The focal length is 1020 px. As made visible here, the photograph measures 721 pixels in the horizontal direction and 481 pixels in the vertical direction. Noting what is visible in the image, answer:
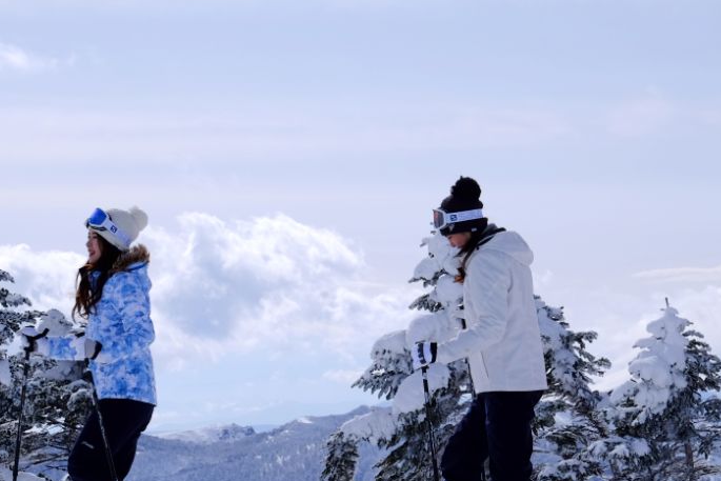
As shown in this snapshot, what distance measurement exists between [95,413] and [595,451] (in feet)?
56.4

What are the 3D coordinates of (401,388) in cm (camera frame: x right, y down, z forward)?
(73, 262, 1783)

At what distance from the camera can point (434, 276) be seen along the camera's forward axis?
19.2 meters

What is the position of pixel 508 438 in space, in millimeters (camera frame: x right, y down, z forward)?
(958, 1277, 6498)

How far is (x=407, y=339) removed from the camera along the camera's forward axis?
1795cm

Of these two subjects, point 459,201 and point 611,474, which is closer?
point 459,201

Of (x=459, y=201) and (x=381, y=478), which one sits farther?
(x=381, y=478)

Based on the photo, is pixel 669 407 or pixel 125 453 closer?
pixel 125 453

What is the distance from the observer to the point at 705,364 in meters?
23.4

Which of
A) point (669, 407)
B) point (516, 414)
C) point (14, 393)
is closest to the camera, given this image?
point (516, 414)

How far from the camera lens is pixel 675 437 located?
23.0 meters

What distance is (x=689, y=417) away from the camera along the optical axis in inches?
907

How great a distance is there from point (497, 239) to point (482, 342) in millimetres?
697

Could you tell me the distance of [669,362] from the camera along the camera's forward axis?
73.9 feet

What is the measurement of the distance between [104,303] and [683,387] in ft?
59.7

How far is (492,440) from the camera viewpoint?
6588mm

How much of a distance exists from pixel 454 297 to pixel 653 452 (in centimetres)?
839

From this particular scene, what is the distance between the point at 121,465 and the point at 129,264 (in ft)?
4.67

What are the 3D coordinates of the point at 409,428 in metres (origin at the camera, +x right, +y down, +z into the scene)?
(0.96, 3.64, 19.50)

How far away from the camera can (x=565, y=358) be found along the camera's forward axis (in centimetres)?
2146

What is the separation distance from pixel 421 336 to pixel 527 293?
41.6 inches

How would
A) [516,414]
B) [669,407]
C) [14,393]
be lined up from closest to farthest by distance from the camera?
[516,414] → [14,393] → [669,407]

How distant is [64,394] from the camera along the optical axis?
21.2 m
